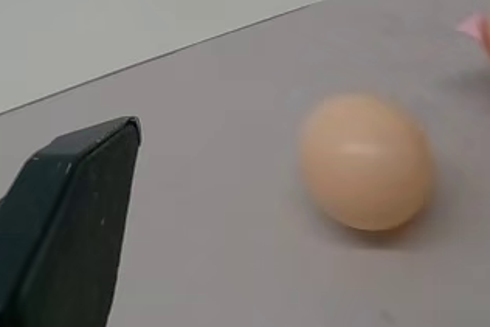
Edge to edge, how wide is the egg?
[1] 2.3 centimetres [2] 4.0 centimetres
[2] 4.0 centimetres
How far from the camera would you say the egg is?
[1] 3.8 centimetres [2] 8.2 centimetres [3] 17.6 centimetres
[3] 17.6 centimetres
